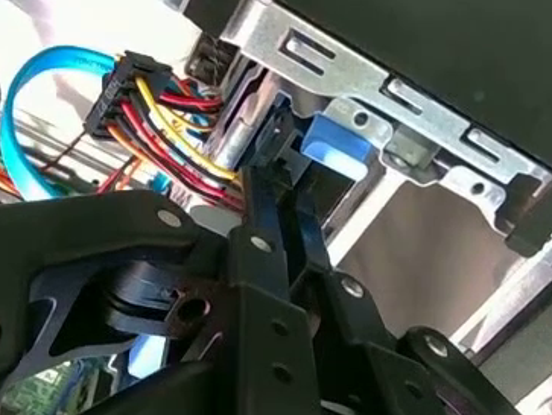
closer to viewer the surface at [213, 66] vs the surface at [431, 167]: The surface at [431, 167].
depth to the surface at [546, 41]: 124 millimetres.
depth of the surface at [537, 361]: 164 millimetres.
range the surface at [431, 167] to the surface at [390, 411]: 81 millimetres.
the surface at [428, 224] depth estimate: 251 millimetres.
